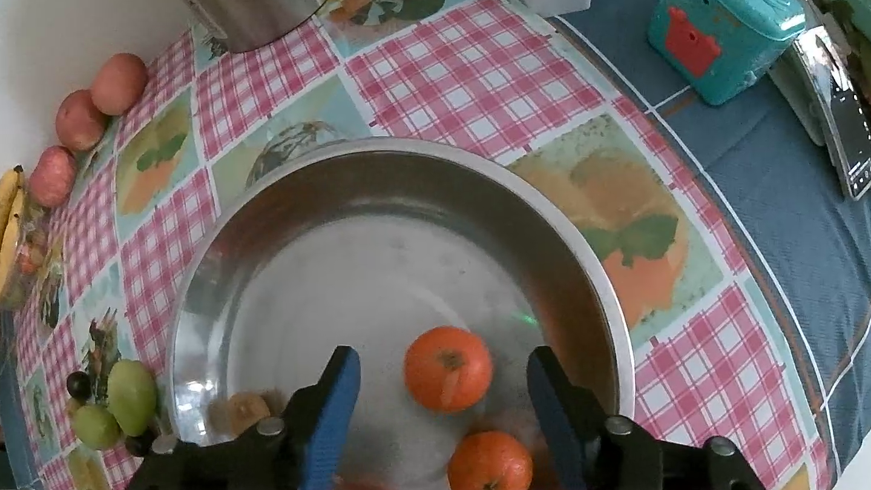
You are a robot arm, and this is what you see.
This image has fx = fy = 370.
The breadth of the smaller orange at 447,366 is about 1.5 inches.
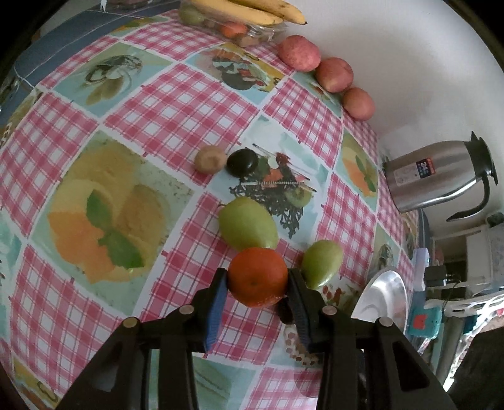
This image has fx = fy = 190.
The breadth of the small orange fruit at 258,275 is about 1.4 inches.
